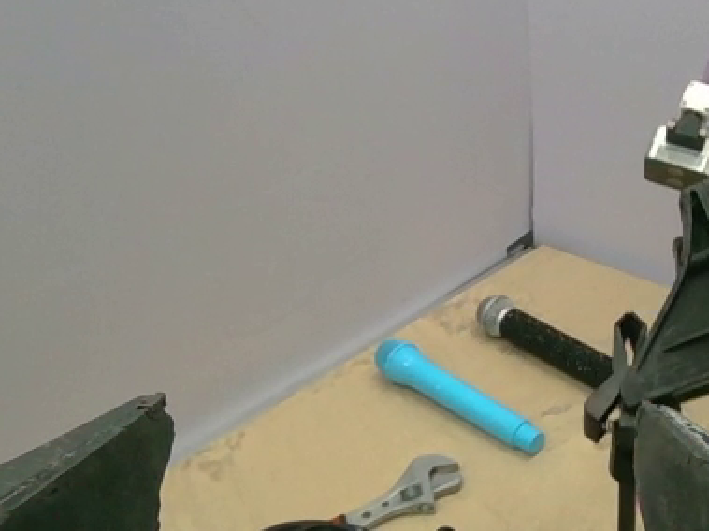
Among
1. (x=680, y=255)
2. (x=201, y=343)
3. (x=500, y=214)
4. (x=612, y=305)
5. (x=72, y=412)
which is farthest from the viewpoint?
(x=500, y=214)

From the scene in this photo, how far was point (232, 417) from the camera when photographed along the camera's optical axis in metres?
0.938

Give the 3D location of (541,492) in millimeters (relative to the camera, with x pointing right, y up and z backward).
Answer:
(179, -217, -745)

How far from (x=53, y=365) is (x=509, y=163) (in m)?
0.648

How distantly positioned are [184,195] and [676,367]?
55.6 cm

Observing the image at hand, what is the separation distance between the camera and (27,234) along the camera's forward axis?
748mm

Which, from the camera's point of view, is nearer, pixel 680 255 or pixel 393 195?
pixel 680 255

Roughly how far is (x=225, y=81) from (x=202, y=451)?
0.391 metres

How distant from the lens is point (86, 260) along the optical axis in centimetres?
78.8

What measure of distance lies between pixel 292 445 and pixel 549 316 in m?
0.365

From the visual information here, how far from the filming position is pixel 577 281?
1072 millimetres

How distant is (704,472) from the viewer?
0.344ft

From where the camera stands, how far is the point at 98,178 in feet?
2.535

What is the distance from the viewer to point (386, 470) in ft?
2.663

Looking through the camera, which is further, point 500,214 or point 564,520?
point 500,214

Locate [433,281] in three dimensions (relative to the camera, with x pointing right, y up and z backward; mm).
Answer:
(110, -22, -1096)

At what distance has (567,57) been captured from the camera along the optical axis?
1.042 meters

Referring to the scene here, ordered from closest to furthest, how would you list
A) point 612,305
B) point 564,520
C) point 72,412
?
point 564,520 → point 72,412 → point 612,305

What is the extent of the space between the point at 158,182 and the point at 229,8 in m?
0.182

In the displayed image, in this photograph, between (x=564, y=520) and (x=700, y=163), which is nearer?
(x=700, y=163)

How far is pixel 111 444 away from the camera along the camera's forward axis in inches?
4.82

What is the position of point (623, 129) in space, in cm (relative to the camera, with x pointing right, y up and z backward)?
(34.9, 17.5, -101.1)

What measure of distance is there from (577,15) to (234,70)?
457mm
